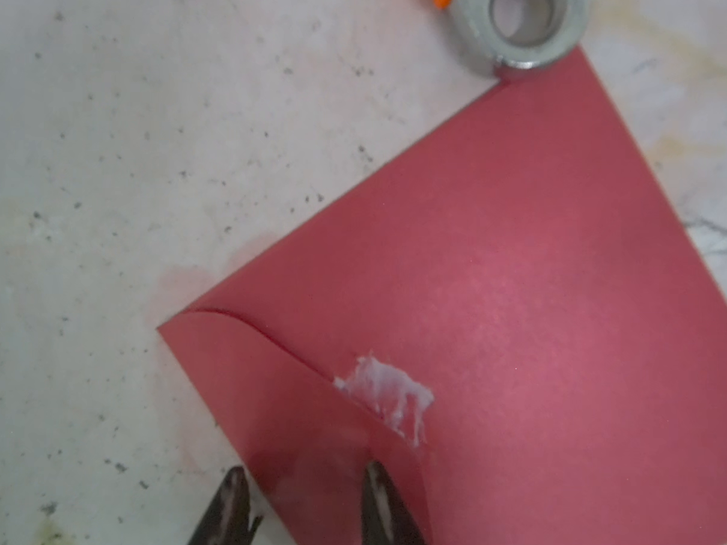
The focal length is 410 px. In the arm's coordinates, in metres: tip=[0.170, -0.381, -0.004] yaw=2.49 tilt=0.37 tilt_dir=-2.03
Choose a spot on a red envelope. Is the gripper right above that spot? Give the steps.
Red envelope: pixel (503, 273)
Going straight down, the gripper lands at: (305, 487)
Offset right in the picture ≈ 0.043 m
Offset up in the picture ≈ 0.048 m
Picture right, in the arm's axes = (cos(yaw), sin(yaw)) = (cos(2.49), sin(2.49)) = (-0.795, 0.606)
Picture up, in the arm's axes = (-sin(yaw), cos(yaw)) = (-0.606, -0.795)
Move = offset right × picture right + offset up × picture up = 0.043 × (-0.795, 0.606) + 0.048 × (-0.606, -0.795) = (-0.063, -0.012) m
Goal = tip + move = (0.170, -0.381) + (-0.063, -0.012) = (0.107, -0.393) m
Distance to move = √((-0.063)² + (-0.012)²) = 0.064 m
Lined up (within 0.02 m)? 0.064 ≥ 0.02, so no
